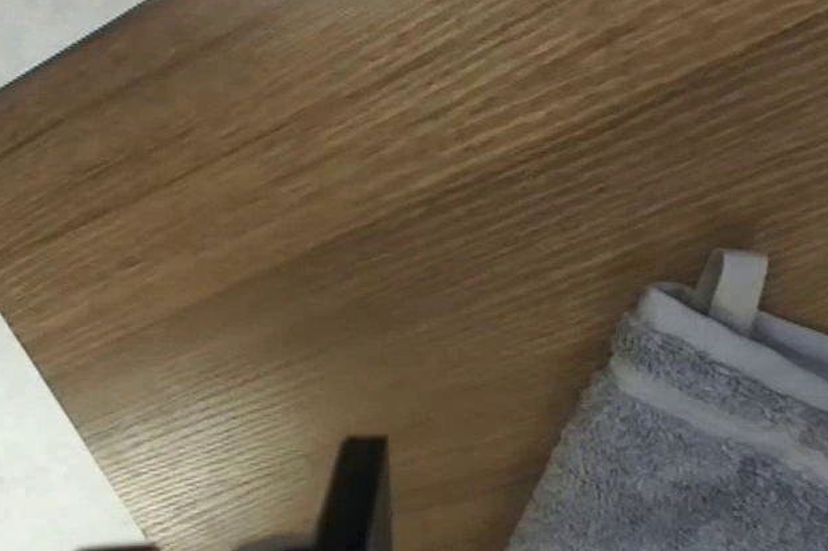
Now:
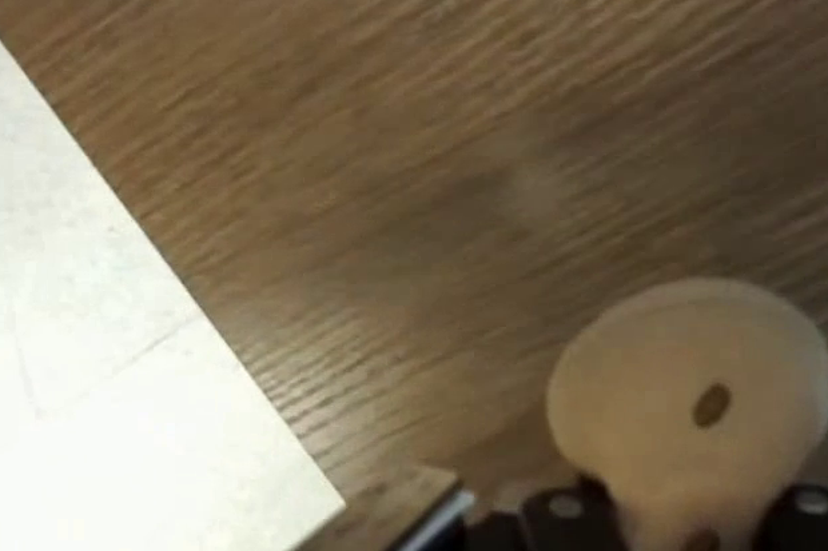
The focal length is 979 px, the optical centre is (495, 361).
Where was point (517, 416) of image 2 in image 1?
out of view
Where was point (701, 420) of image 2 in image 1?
moved
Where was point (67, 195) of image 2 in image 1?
hidden
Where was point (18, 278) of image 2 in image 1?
out of view
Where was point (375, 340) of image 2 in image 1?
out of view
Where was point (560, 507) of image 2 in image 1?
on the gripper
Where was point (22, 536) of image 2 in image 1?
out of view
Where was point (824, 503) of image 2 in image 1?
on the gripper
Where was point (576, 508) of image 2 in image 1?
on the gripper
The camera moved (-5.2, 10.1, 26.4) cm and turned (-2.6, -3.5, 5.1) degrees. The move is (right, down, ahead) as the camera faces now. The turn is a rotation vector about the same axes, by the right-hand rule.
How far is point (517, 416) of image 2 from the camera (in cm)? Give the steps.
Same point in image 1: out of view, so can't triangulate
Estimated depth ≈ 19.0 cm
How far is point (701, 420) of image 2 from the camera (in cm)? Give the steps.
Same point in image 1: it moved, so can't triangulate
Estimated depth ≈ 13.9 cm
